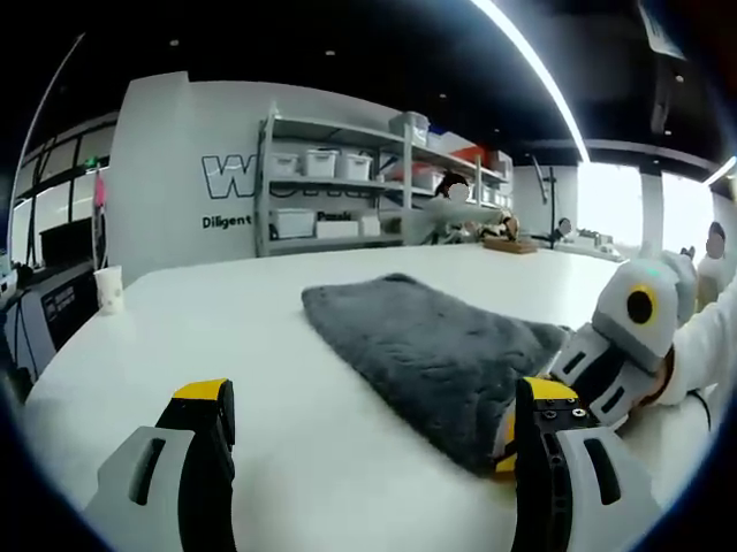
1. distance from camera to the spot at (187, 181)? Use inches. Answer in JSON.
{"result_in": 68.9}
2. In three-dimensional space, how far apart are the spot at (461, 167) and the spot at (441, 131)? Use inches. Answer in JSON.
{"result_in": 36.8}
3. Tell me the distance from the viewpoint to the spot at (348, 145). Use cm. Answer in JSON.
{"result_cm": 269.5}
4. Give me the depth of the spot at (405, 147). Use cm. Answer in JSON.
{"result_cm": 244.2}
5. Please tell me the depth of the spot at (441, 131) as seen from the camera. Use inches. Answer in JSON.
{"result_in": 147.2}
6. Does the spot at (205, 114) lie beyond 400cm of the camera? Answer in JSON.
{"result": false}
